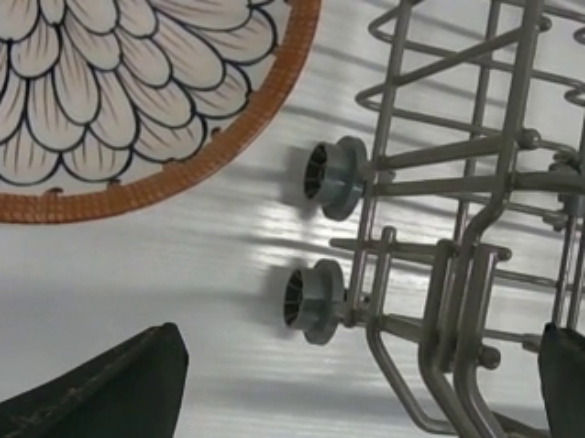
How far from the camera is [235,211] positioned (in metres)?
0.312

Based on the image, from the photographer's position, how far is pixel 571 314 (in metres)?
0.348

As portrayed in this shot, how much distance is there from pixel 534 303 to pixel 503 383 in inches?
1.73

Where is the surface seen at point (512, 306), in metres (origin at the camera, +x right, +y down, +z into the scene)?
(0.110, 0.044, 0.348)

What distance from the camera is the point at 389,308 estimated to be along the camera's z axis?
0.330 m

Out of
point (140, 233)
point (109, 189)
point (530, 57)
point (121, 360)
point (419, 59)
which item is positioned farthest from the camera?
point (419, 59)

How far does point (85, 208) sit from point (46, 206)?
0.49 inches

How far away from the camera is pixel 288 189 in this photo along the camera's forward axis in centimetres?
31.9

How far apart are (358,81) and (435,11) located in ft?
0.173

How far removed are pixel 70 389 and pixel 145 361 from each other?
2.0 centimetres

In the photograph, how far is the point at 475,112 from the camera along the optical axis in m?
0.340

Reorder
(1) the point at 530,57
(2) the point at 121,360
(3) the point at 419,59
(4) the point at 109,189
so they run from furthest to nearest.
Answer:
(3) the point at 419,59, (4) the point at 109,189, (1) the point at 530,57, (2) the point at 121,360

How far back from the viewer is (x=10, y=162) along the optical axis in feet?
0.900

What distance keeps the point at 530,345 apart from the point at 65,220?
0.726 ft

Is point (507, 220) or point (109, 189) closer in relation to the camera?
point (109, 189)

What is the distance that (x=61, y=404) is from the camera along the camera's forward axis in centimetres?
10.4

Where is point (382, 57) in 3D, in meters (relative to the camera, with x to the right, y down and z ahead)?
(0.042, -0.074, 0.332)

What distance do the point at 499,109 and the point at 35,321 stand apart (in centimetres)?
22.8

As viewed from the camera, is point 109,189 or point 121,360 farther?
point 109,189

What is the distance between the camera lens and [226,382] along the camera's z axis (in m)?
0.310

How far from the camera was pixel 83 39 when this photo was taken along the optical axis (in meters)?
0.293

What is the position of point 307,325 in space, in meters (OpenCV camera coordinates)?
(0.006, 0.044, 0.295)

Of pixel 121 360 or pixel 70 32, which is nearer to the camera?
pixel 121 360
